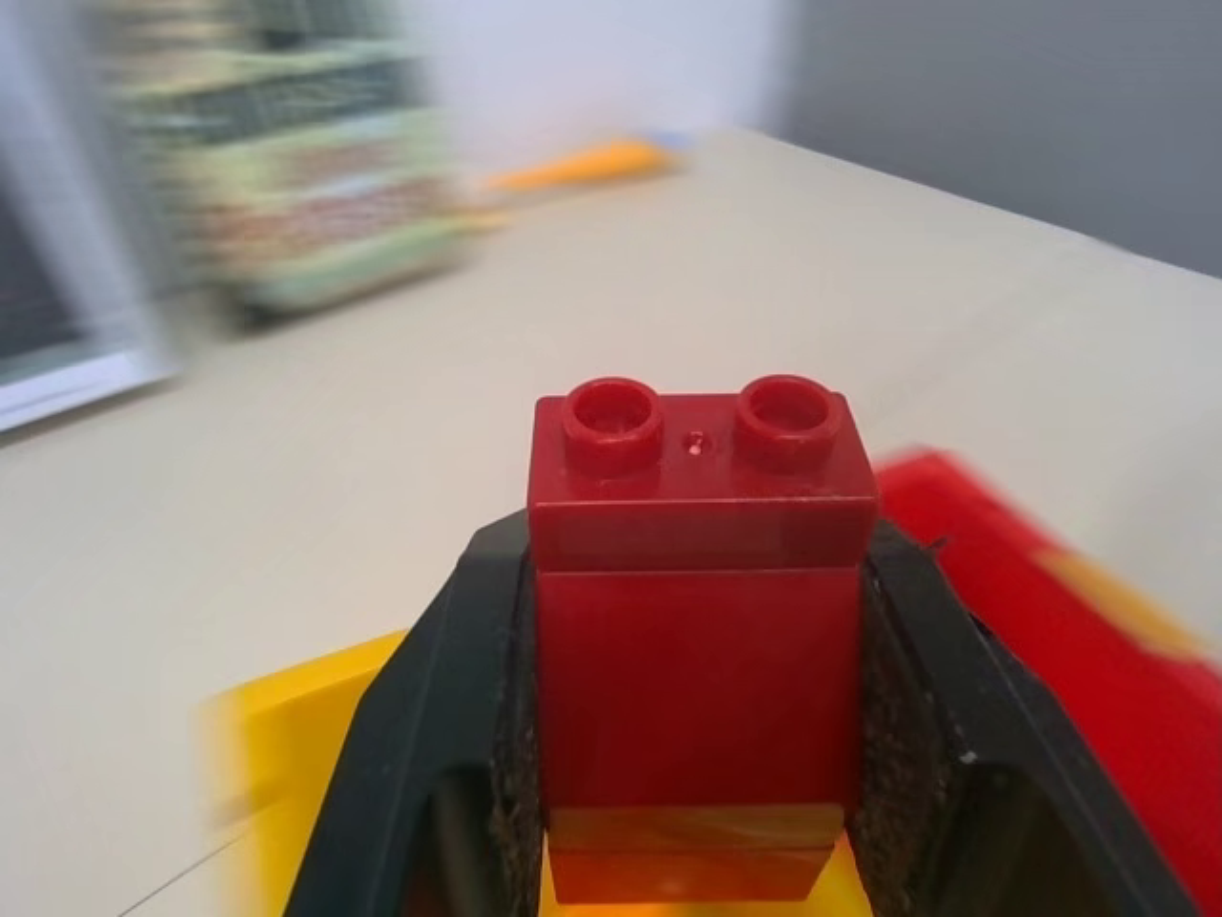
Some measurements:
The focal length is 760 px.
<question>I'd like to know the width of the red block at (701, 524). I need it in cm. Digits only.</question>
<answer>3.1</answer>
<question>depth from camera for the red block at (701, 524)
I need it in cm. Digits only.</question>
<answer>7.0</answer>
